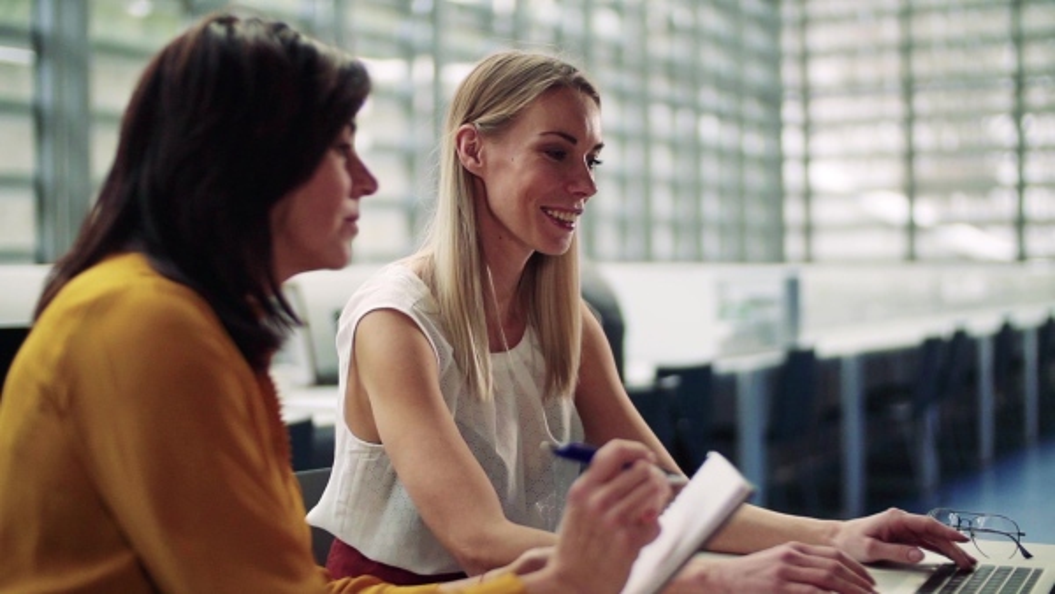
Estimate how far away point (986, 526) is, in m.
1.32
